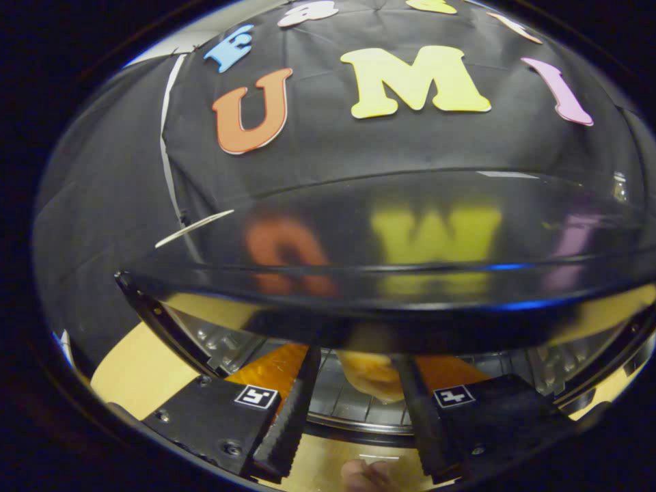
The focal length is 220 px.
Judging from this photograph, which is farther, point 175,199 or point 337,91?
point 175,199

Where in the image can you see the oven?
[409, 273]

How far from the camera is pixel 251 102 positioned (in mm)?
534

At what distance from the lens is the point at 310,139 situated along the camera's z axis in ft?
1.71

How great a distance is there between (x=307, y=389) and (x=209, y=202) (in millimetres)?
822

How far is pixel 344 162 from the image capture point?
515mm

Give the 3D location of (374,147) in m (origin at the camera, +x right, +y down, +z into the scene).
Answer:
(0.107, -0.275, 0.479)

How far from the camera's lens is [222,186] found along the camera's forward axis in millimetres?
668

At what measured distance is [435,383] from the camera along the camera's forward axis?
6.5 cm

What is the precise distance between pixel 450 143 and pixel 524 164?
199 millimetres

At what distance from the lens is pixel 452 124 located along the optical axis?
38.3 centimetres

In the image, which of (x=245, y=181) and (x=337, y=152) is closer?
(x=337, y=152)

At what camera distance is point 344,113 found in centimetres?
46.9

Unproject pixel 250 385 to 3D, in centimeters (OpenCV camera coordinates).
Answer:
(-3.5, 6.5, 7.0)

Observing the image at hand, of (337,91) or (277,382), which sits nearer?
(277,382)

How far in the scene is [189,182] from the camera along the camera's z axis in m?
0.73

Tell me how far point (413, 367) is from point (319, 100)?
2.133 feet

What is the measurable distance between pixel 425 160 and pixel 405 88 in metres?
0.24

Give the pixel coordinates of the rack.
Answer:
(354, 410)
